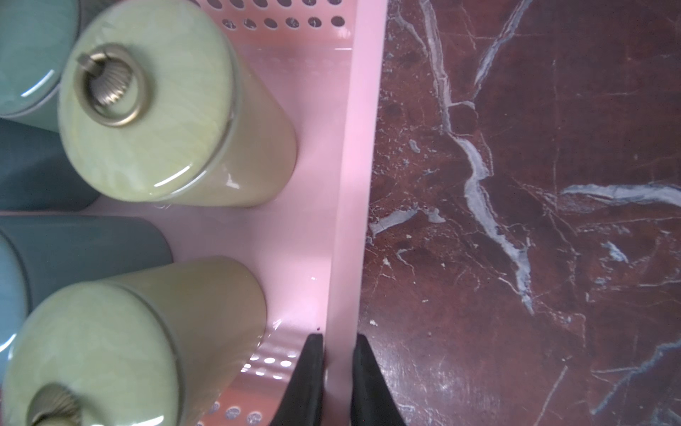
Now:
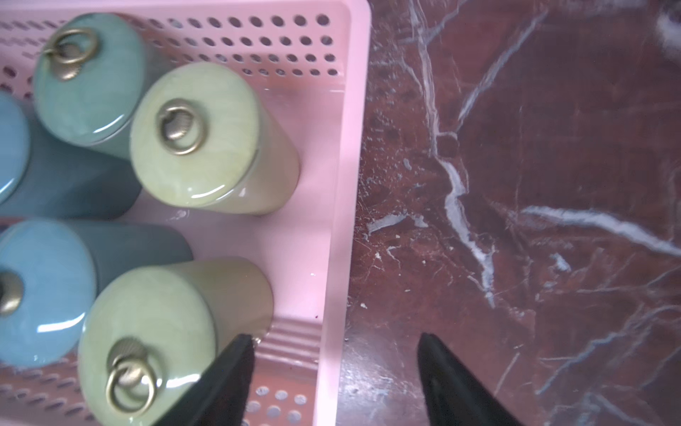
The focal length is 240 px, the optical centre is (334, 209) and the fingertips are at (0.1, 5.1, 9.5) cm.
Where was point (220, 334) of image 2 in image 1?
[186, 375]
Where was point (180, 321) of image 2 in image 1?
[127, 361]
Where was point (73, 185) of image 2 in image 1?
[12, 170]
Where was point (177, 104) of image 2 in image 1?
[106, 50]
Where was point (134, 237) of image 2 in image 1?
[91, 237]
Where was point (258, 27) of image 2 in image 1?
out of view
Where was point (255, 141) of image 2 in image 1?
[226, 107]
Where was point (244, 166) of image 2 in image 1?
[210, 144]
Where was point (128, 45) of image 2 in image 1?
out of view
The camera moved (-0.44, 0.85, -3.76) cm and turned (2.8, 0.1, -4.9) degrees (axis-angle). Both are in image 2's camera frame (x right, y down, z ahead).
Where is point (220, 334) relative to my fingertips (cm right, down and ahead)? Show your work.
Match in image 1: (186, 375)
Lens distortion: small
Corrected for the turn = (186, 375) rotated by (-2.8, -0.1, 4.9) degrees = (166, 379)
Shift in x = 166 - 220 = -54 px
Pixels from centre = 166 - 334 = -168 px
Depth = (focal length * move right - pixels from centre * move ahead) / shift = (240 * (-0.44) - (-168) * (-3.76)) / (-54) = (-105.6 - 631.68) / (-54) = -737.28 / (-54) = 13.7 cm
Right of the camera ≈ -6.5 cm
Down from the camera ≈ 6.7 cm
From the fingertips = (right, down, depth) - fingertips = (-6.5, 6.7, 13.7) - (0.1, 5.1, 9.5) = (-6.6, 1.6, 4.2) cm
Between the fingers? no
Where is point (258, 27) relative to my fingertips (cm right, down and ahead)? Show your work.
Match in image 1: out of view, so can't triangulate
Estimated depth ≈ 16.0 cm
Right of the camera ≈ -5.1 cm
Down from the camera ≈ -11.4 cm
From the fingertips = (right, down, depth) - fingertips = (-5.1, -11.4, 16.0) - (0.1, 5.1, 9.5) = (-5.2, -16.5, 6.5) cm
Between the fingers? no
